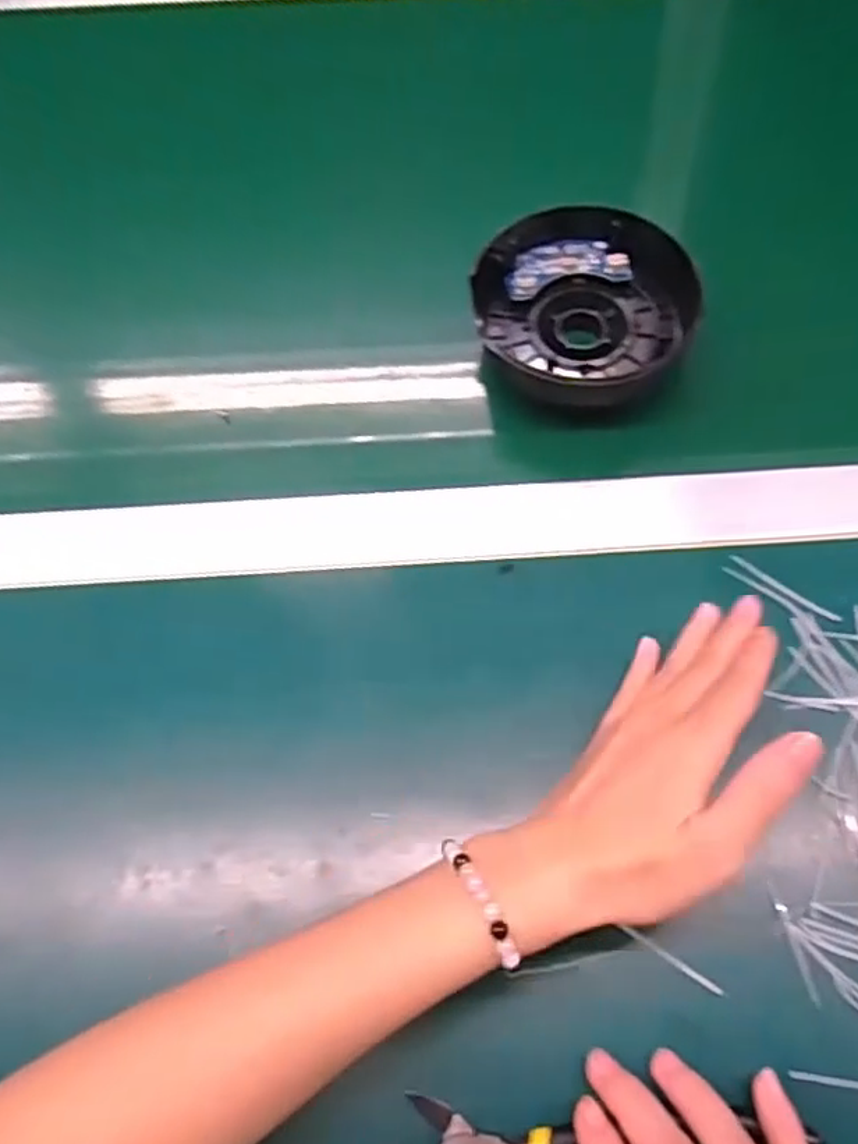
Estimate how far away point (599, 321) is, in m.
0.396
